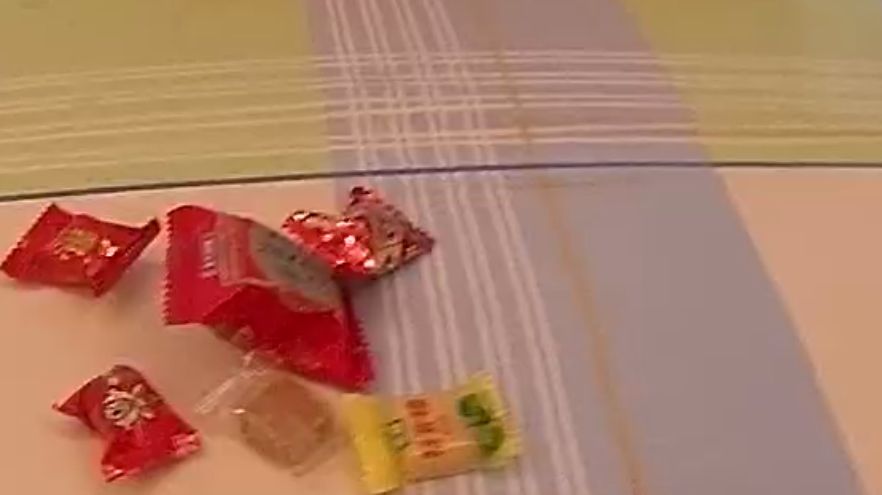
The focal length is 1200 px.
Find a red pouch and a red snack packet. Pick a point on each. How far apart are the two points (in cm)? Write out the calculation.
Red pouch: at (83, 252), depth ≈ 35.4 cm
Red snack packet: at (242, 280), depth ≈ 32.5 cm
Offset across the image ≈ 6.4 cm
Depth offset = 35.4 − 32.5 = 2.9 cm
Straight-line distance = √(offset across the image² + depth offset²) = √(6.4² + 2.9²) = 7.0 cm
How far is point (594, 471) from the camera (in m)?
0.348
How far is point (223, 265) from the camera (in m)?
0.328
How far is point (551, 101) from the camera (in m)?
0.473
